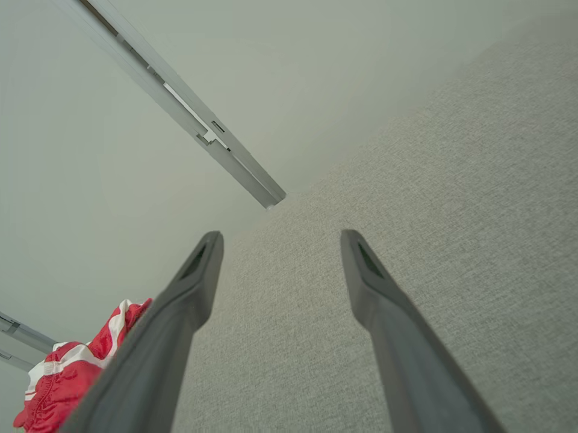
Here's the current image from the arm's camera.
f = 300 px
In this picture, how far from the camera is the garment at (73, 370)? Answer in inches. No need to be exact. About 17in from the camera.
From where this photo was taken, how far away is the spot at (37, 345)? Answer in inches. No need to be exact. It's about 40in away.
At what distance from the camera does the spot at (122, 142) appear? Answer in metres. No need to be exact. 0.70m or so.
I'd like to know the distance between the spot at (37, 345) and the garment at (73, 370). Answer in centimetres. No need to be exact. 87cm
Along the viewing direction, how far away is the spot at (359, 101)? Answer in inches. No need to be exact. It's about 27in away.
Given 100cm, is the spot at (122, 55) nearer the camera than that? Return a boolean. True
